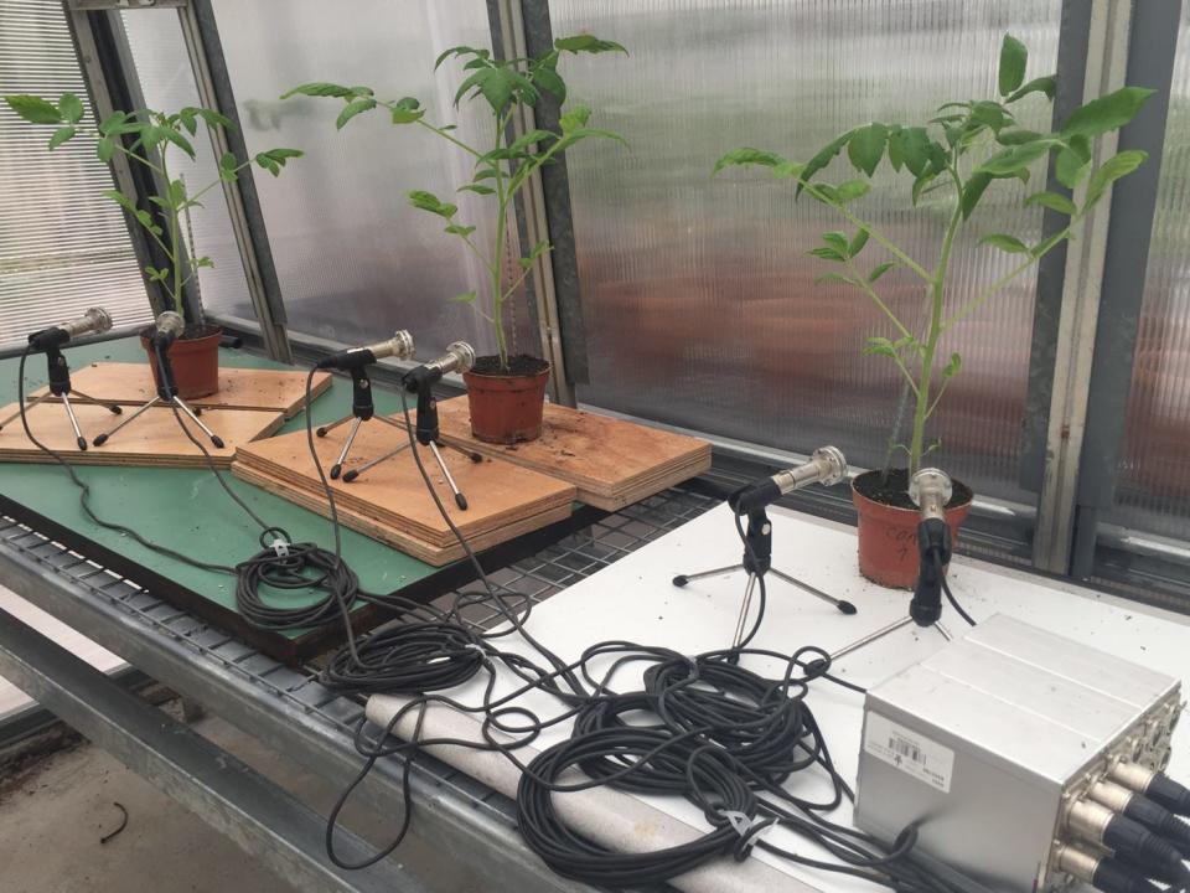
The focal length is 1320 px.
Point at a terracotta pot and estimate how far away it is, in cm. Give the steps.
Pixel: (894, 538)
Edges: (859, 546), (966, 519)
Apparent span = sqrt((966 - 859)^2 + (546 - 519)^2) = 110 px
Actual span: about 10.9 cm
Depth = focal length * actual span / apparent span = 1320 * 10.9 / 110 = 130.8 cm
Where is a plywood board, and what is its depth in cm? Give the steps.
Pixel: (408, 488)
Edges: (237, 455), (567, 507)
Apparent span = sqrt((567 - 237)^2 + (507 - 455)^2) = 334 px
Actual span: about 38.5 cm
Depth = focal length * actual span / apparent span = 1320 * 38.5 / 334 = 152.2 cm
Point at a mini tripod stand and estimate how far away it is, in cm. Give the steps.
Pixel: (759, 569)
Edges: (678, 574), (854, 607)
Apparent span = sqrt((854 - 678)^2 + (607 - 574)^2) = 179 px
Actual span: about 17.0 cm
Depth = focal length * actual span / apparent span = 1320 * 17.0 / 179 = 125.4 cm
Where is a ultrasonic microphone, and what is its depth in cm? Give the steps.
Pixel: (930, 543)
Edges: (927, 625), (934, 469)
Apparent span = sqrt((934 - 927)^2 + (625 - 469)^2) = 156 px
Actual span: about 13.5 cm
Depth = focal length * actual span / apparent span = 1320 * 13.5 / 156 = 114.2 cm
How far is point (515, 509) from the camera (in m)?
1.461
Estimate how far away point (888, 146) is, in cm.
115.2
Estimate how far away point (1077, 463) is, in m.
1.343
